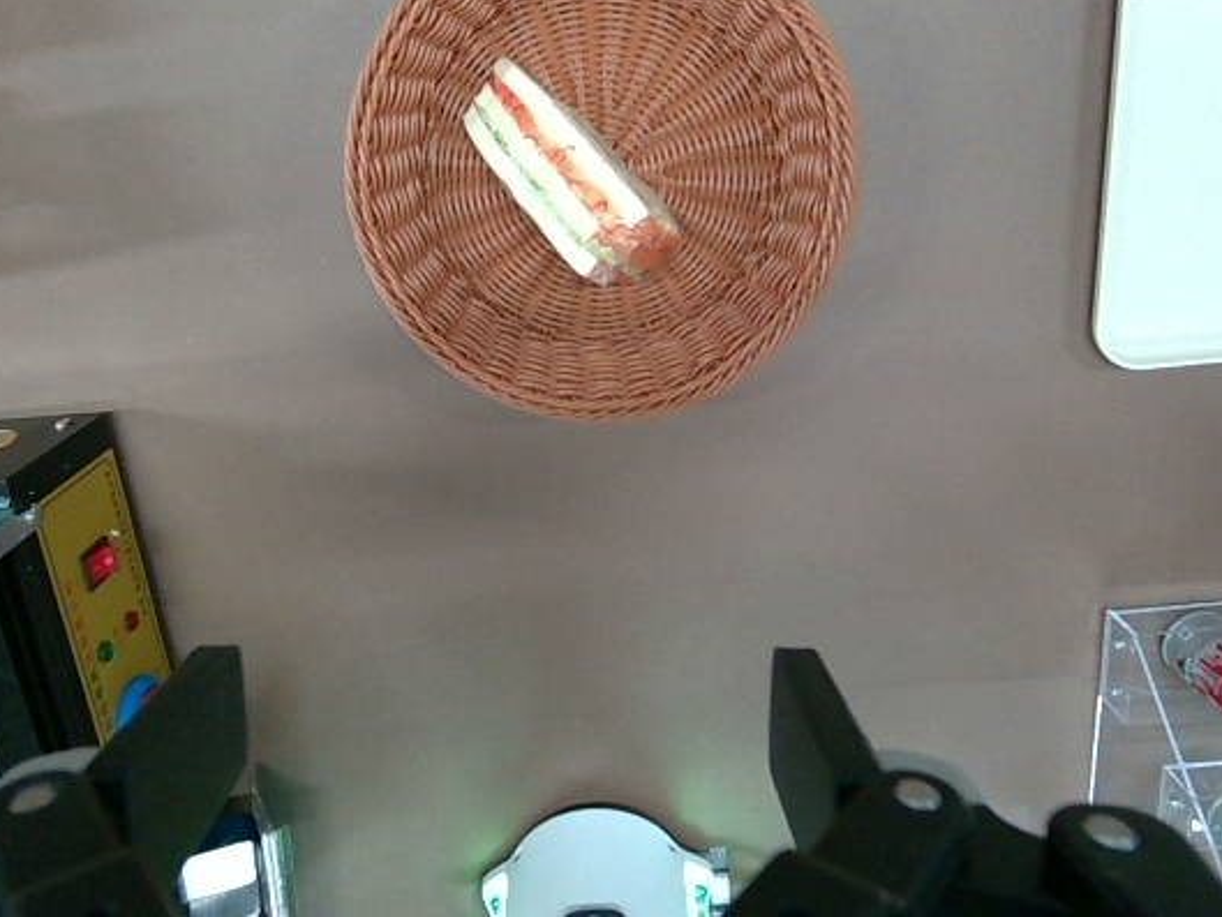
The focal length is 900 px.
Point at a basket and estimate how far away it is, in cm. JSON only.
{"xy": [430, 306], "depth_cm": 55.1}
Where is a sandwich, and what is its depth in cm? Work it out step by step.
Pixel: (571, 181)
Endpoints: (527, 213), (599, 144)
Span in the image = √((599 − 527)² + (213 − 144)²) = 100 px
True span ≈ 5.2 cm
Distance = focal length × true span / span in the image = 900 × 5.2 / 100 = 46.8 cm
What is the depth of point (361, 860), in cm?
73.4
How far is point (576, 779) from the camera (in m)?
0.708
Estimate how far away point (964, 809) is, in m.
0.102
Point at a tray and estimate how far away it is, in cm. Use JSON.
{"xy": [1218, 155], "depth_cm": 56.0}
